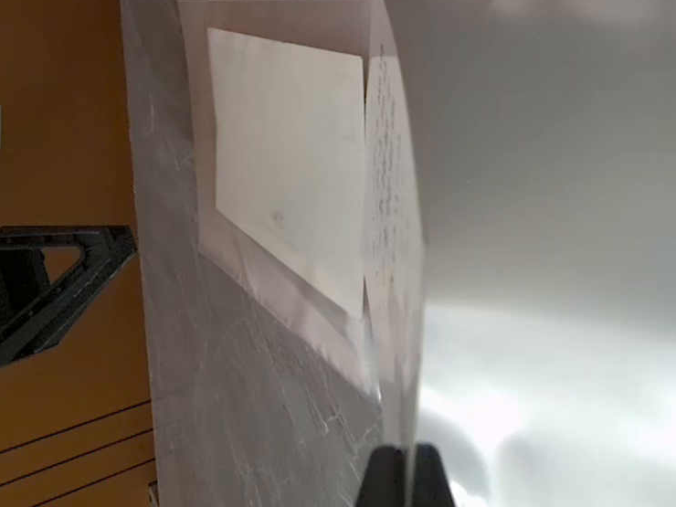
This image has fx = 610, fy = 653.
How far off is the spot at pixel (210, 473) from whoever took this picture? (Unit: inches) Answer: 21.9 in.
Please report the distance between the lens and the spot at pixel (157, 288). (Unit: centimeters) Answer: 63.8 cm.
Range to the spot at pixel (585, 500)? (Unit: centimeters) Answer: 15.2 cm.
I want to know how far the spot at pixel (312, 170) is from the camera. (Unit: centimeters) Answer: 24.5 cm.
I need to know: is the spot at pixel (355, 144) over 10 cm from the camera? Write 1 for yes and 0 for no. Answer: 1
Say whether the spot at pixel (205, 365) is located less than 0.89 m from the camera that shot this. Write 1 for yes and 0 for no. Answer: 1
